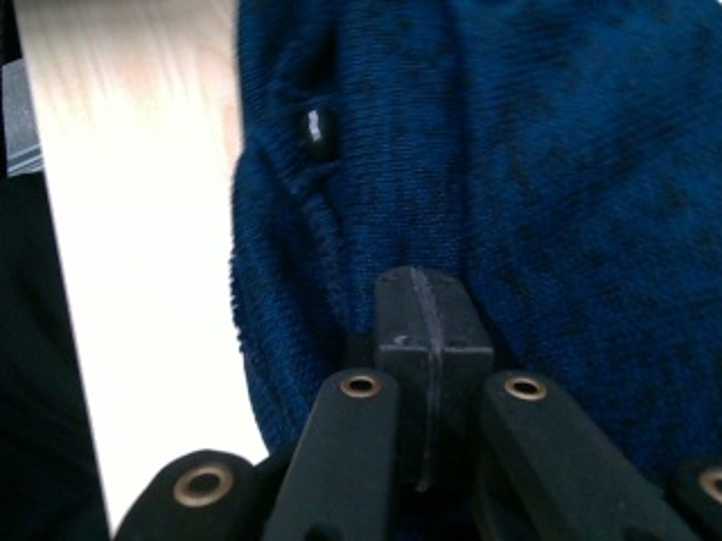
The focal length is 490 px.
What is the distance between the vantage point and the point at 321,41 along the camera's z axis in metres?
0.167

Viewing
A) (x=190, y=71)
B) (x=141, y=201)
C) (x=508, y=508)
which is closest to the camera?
(x=508, y=508)

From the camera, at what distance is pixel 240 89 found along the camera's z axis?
0.551ft

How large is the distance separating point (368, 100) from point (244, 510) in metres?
0.122

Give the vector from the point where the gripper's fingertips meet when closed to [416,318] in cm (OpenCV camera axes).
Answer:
(0.0, 0.2, -2.7)

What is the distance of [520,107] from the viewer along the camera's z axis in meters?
0.145

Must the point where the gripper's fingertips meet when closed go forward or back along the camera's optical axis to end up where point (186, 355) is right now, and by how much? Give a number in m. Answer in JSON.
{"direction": "forward", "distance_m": 0.021}

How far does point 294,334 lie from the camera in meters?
0.101

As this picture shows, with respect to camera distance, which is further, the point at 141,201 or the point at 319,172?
the point at 141,201

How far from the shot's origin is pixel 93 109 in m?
0.185

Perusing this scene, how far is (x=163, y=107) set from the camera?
0.592 ft

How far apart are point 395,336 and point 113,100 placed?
16.3 centimetres

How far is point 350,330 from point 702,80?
134 millimetres

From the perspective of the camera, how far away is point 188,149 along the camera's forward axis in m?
0.169

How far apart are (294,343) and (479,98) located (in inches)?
3.87

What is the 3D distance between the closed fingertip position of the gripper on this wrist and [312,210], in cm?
3.6

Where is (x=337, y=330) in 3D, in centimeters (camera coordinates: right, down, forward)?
(-0.5, 1.3, 10.9)

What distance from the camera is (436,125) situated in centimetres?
14.1

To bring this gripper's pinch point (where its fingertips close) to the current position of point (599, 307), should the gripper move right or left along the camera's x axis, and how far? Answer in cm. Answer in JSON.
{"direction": "right", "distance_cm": 4.4}

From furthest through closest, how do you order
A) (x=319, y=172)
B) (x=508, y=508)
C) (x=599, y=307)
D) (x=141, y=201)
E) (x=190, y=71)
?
(x=190, y=71) > (x=141, y=201) > (x=319, y=172) > (x=599, y=307) > (x=508, y=508)

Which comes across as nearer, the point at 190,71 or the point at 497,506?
the point at 497,506

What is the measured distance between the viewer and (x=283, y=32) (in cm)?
16.8

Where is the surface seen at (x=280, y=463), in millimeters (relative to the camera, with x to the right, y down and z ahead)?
(-11, 26, 66)

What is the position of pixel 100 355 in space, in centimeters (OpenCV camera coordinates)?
(-7.4, 2.4, 13.9)

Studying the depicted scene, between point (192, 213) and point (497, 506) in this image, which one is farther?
point (192, 213)

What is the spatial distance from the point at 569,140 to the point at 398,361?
91 millimetres

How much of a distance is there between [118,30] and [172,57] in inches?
1.21
